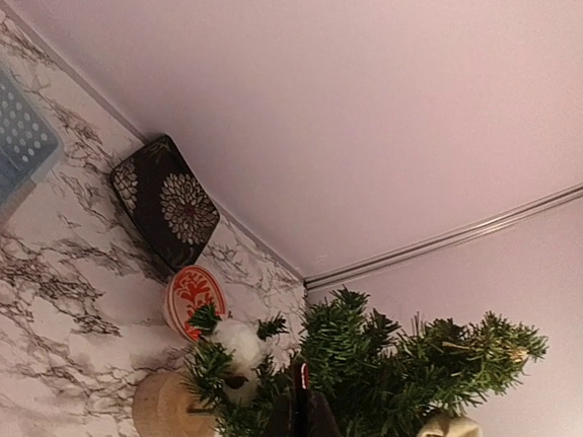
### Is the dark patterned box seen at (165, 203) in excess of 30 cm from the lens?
yes

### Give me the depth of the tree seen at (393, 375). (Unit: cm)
It's 25.0 cm away.

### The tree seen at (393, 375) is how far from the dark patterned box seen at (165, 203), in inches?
Roughly 17.2 in.

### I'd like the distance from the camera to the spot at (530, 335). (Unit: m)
0.264 m.

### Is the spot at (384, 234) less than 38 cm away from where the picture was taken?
no

